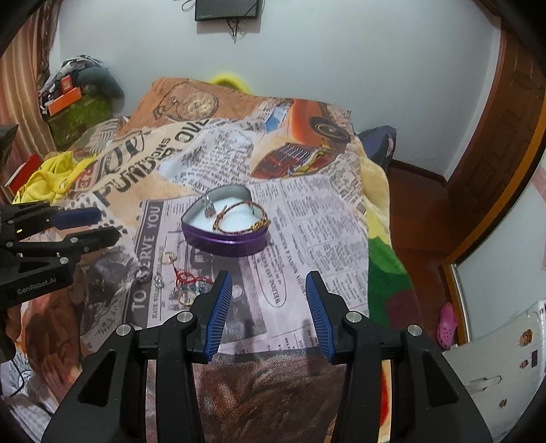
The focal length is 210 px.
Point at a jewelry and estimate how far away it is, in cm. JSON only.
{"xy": [264, 222], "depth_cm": 22.3}
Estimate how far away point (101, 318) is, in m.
0.142
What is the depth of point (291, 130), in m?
0.587
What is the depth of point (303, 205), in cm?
29.8
